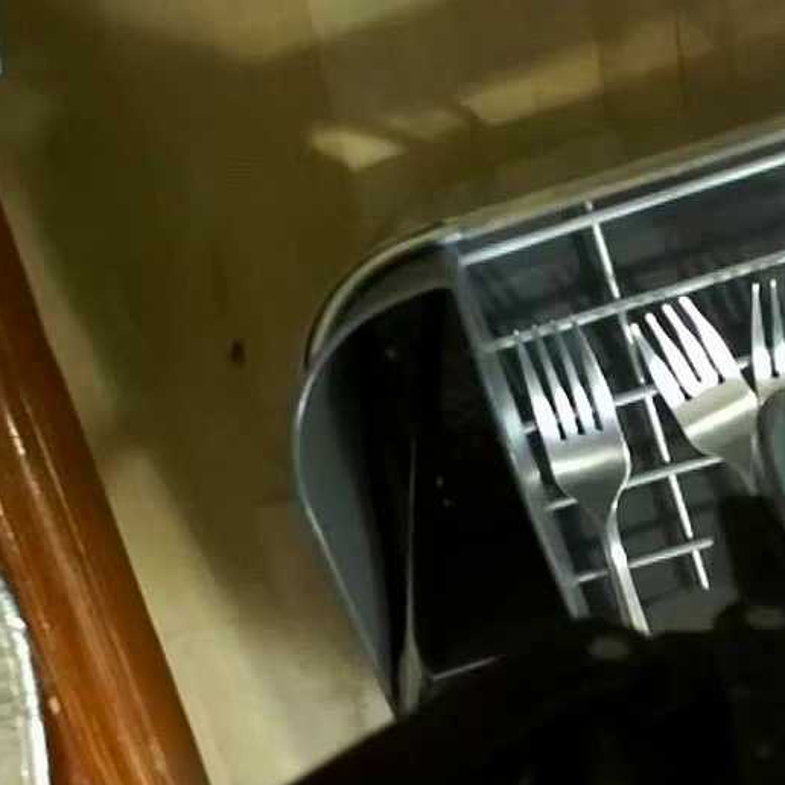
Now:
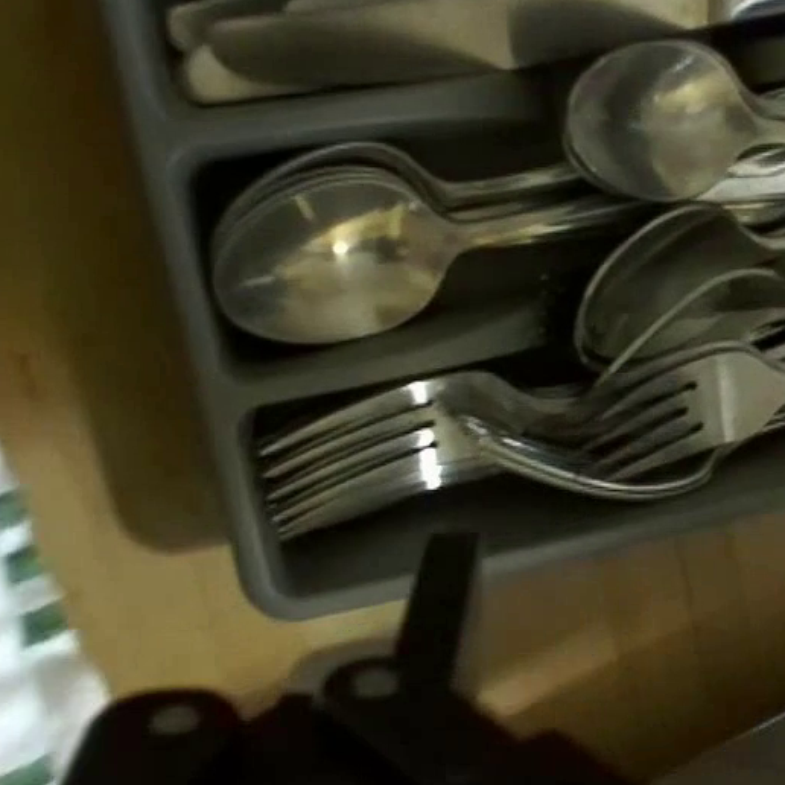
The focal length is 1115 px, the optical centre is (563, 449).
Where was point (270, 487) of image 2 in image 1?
out of view
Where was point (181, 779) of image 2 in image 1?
on the gripper
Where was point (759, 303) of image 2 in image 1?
out of view
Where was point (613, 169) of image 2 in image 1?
out of view
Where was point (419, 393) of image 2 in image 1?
out of view
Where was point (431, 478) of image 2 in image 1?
out of view
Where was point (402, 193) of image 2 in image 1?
out of view
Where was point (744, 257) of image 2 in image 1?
out of view
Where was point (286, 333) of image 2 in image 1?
out of view
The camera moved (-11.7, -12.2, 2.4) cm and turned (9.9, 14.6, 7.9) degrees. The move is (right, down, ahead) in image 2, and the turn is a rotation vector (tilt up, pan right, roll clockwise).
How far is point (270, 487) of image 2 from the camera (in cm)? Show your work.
Same point in image 1: out of view, so can't triangulate
Depth by eye ≈ 28.7 cm
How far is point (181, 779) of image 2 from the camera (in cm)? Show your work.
Same point in image 1: it moves with the camera, so can't triangulate
Depth by eye ≈ 9.8 cm
